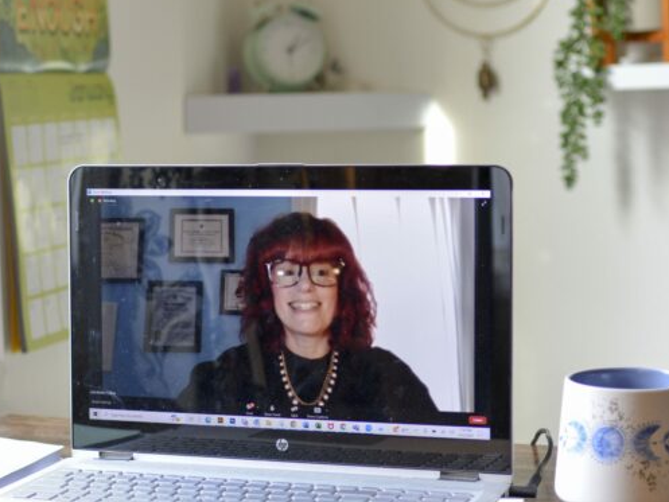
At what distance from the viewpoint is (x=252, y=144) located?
284 cm

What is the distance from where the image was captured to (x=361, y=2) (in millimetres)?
2761

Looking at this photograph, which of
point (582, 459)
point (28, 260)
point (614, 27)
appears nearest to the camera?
point (582, 459)

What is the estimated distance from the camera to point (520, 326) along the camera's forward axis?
8.96ft

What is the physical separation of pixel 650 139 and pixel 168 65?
94 cm

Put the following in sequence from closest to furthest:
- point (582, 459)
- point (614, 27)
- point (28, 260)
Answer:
point (582, 459) < point (28, 260) < point (614, 27)

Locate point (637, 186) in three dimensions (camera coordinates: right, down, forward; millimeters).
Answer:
(595, -127, 2618)

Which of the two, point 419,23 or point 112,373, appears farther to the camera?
point 419,23

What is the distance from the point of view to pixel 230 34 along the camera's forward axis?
275 cm

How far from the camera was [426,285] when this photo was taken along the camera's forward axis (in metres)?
1.26

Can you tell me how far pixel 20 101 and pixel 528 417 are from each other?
4.35 ft

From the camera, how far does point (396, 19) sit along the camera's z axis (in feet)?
9.00

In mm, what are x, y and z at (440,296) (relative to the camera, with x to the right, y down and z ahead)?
(101, 43, 1256)

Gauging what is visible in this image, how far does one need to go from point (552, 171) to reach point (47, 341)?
3.72 ft

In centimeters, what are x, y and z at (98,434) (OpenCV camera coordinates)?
(-24, 19, 136)

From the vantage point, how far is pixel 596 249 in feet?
8.72

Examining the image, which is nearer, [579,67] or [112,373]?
[112,373]

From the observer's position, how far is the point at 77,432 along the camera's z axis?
1.36 meters

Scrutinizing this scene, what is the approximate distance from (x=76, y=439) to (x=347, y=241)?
36 centimetres

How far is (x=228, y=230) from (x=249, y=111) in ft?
4.10

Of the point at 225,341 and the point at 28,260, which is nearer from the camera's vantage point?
the point at 225,341

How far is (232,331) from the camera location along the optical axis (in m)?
1.32

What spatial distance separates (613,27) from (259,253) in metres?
1.39
